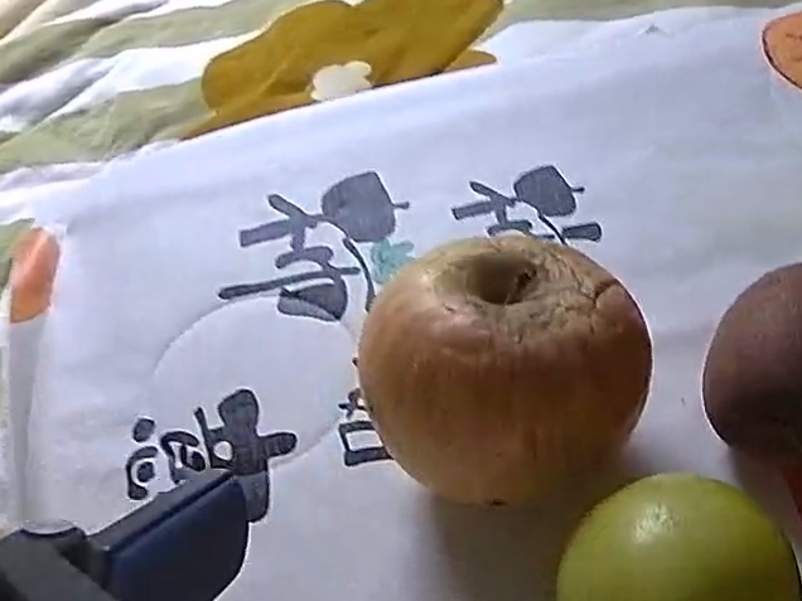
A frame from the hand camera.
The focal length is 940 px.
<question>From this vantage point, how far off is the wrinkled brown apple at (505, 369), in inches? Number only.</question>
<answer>8.3</answer>
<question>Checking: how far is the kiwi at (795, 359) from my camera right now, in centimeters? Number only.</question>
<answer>24.2</answer>
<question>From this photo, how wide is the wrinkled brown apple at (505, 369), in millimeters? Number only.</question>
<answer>72</answer>
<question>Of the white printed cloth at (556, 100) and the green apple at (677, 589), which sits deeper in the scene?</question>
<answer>white printed cloth</answer>
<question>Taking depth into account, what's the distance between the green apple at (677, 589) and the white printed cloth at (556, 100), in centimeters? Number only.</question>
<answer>23.4</answer>
